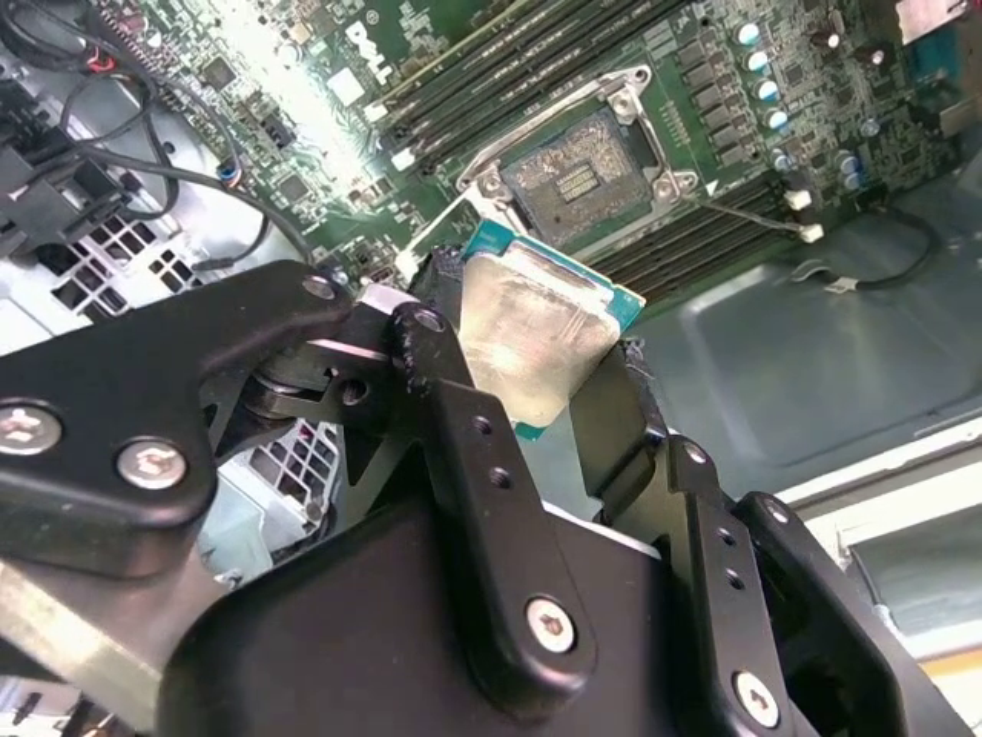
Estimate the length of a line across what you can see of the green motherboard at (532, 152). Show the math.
Real span ~ 34.0 cm
Opposite edges: (243, 152), (955, 152)
Span in pixels = 955 - 243 = 712 px
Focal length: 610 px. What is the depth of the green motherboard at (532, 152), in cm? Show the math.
Distance = focal length * real span / span in pixels = 610 * 34.0 / 712 = 29.1 cm
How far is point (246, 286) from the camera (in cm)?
9.4
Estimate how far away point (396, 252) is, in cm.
32.3
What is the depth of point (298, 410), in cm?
10.2
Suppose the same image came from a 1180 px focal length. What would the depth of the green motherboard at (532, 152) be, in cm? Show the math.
Distance = focal length * real span / span in pixels = 1180 * 34.0 / 712 = 56.3 cm
